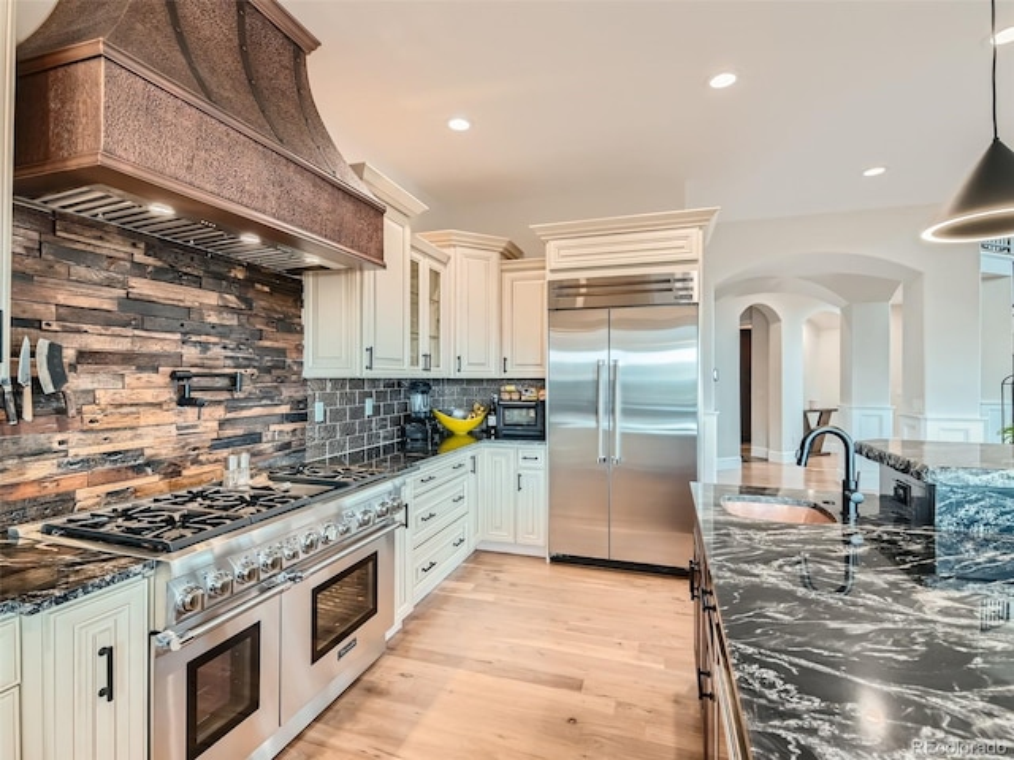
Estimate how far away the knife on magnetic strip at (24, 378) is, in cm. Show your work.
Opposite edges: (24, 337), (27, 422)
Real span ≈ 27.2 cm
Span in pixels = √((27 − 24)² + (422 − 337)²) = 85 px
Focal length ≈ 500 px
Depth = focal length × real span / span in pixels = 500 × 27.2 / 85 = 160.0 cm
